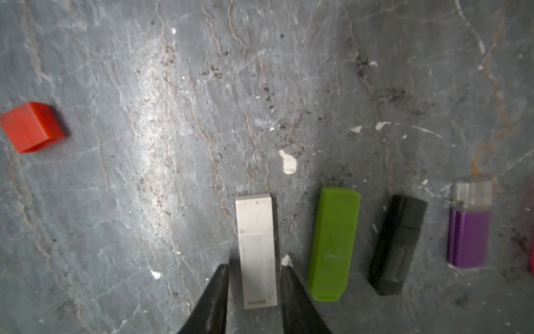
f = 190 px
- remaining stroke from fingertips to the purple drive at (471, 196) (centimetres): 2.3
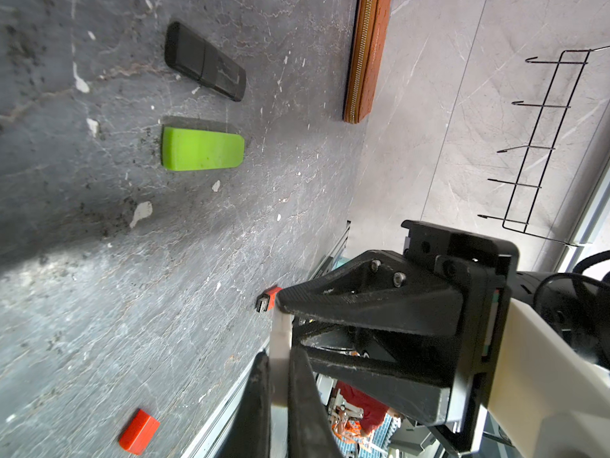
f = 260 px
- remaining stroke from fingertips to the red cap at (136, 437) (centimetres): 1.4
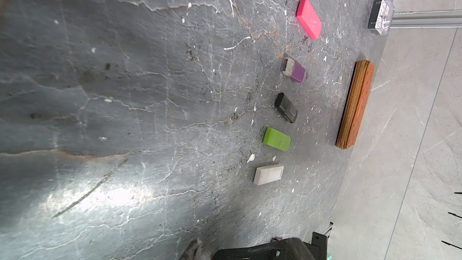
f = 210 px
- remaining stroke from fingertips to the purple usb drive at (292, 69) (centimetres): 17.2
